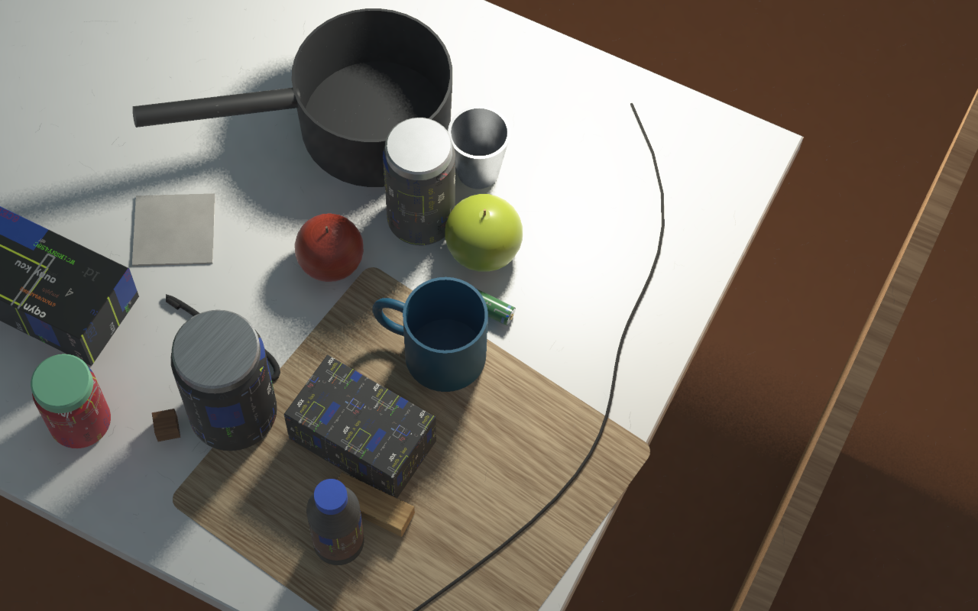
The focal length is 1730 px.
Query: What's the spatial distance between the pot near (345, 91) and the mug near (443, 328) (feet)? Roughly is fine. Answer in a sentence.
Result: A straight line from the pot near (345, 91) to the mug near (443, 328) would be 1 ft long.
Query: Please give distance of the spot at pixel (387, 191) from the block near (380, 505). In feet, please. Roughly is fine. Answer in a sentence.
Result: The distance of the spot at pixel (387, 191) from the block near (380, 505) is about 1 ft.
Query: For this image, is the block near (380, 505) less than 2.3 ft away from the camera?
Result: no
